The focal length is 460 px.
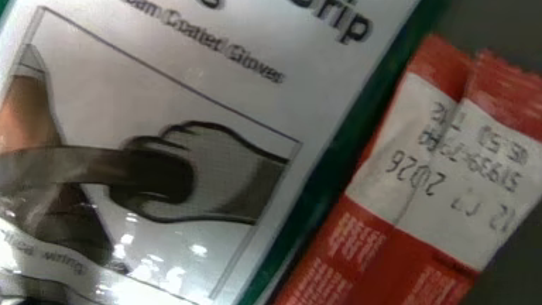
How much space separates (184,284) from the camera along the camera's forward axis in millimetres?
91

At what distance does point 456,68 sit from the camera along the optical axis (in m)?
0.084

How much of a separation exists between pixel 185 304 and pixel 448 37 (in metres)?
0.072

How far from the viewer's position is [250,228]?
0.296ft

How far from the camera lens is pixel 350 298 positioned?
0.290 ft

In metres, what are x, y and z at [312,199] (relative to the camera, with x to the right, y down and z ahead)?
(0.008, 0.009, 0.090)

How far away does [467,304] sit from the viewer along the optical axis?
97 mm

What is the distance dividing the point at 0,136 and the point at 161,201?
0.110 feet

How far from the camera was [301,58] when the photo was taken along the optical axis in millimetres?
83

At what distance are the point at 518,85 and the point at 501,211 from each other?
0.073 ft

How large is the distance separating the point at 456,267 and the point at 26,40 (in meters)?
0.089

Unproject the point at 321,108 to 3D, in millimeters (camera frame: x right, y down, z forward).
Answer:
(9, -8, 86)

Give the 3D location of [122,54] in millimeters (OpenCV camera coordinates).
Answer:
(-27, -18, 82)

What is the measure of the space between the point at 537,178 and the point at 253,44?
55 mm

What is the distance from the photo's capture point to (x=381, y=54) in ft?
0.276

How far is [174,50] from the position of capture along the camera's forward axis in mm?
82

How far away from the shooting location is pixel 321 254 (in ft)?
0.290
